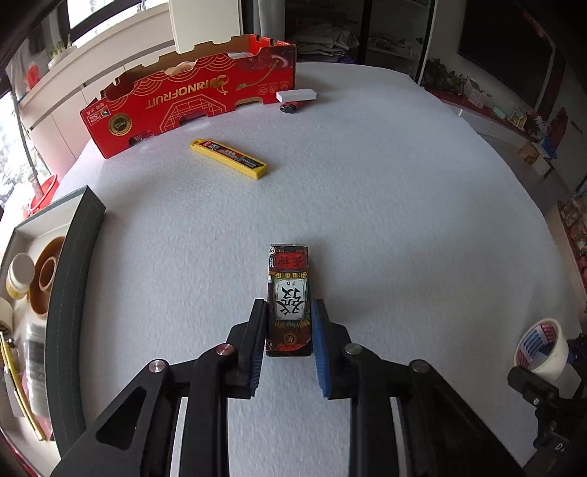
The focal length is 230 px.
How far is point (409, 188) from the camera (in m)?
0.18
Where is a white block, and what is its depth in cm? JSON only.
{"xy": [292, 95], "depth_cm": 23.9}
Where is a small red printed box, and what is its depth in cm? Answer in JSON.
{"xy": [288, 288], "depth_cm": 11.9}
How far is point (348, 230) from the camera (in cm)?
15.5
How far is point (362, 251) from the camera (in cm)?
14.7
